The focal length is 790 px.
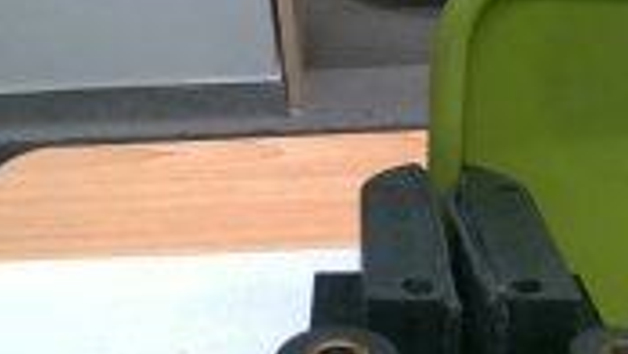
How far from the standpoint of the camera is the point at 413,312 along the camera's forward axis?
82 millimetres

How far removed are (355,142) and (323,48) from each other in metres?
1.335

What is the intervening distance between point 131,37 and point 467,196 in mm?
1337

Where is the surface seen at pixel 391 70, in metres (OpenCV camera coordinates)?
(0.158, -0.214, 1.575)

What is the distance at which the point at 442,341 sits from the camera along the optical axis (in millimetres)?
82

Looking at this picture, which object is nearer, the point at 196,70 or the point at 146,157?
the point at 146,157

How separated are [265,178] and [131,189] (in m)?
0.057

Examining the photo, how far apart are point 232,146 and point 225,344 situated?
13.3cm

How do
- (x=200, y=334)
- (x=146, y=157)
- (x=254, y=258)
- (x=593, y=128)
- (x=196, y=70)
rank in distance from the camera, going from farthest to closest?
(x=196, y=70)
(x=146, y=157)
(x=254, y=258)
(x=200, y=334)
(x=593, y=128)

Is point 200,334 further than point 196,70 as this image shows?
No

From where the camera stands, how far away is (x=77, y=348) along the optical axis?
0.248 meters

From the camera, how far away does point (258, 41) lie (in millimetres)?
1387

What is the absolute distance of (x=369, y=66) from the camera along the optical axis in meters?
1.591

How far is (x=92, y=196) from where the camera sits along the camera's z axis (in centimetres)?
34.0

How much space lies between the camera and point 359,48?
165.6cm

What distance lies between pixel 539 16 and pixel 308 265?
0.164 metres

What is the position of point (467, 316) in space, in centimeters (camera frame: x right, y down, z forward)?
(1.8, 1.6, 8.8)

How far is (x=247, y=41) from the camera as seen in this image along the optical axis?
1.387 meters

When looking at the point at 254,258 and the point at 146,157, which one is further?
the point at 146,157

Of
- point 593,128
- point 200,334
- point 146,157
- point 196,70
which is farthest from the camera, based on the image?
point 196,70

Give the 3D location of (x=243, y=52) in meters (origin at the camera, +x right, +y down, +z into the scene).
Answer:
(-0.122, -0.221, 1.402)

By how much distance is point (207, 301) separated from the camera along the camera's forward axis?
0.261 m

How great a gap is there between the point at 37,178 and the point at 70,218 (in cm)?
3.5
